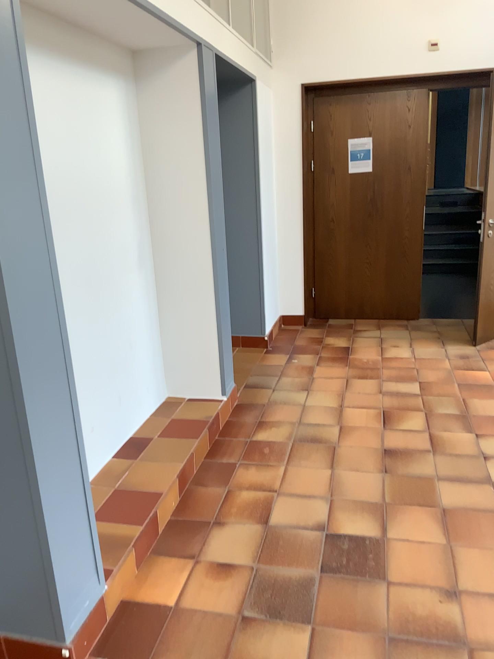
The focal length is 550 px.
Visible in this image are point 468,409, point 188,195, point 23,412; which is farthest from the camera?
point 468,409

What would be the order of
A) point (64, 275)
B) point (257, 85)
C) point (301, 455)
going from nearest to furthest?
point (64, 275)
point (301, 455)
point (257, 85)

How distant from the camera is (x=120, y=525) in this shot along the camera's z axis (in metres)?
2.25

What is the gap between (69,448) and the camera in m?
1.70

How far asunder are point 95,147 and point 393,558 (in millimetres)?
2248

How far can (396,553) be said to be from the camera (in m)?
2.18

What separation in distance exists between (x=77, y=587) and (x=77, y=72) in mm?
2107

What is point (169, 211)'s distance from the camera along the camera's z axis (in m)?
3.20

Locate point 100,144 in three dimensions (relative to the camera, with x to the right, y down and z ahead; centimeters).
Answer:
(-71, -87, 269)

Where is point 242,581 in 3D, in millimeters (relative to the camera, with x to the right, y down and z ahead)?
(-15, 977, 2062)

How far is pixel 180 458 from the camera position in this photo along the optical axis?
276 centimetres

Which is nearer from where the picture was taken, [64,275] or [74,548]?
[74,548]

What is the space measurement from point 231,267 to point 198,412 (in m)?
1.60

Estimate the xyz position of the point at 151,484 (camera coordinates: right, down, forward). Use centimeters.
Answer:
(-44, 75, 254)

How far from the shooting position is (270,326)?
4.93 m

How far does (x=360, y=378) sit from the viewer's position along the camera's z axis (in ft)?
13.1

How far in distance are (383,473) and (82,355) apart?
157 centimetres

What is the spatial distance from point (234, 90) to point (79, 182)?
7.73 feet

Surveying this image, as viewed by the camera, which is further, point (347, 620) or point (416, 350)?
point (416, 350)

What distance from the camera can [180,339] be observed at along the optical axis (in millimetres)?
3438

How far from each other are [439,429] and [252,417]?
1123mm

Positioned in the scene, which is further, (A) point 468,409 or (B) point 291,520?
(A) point 468,409

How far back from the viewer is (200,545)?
7.47ft
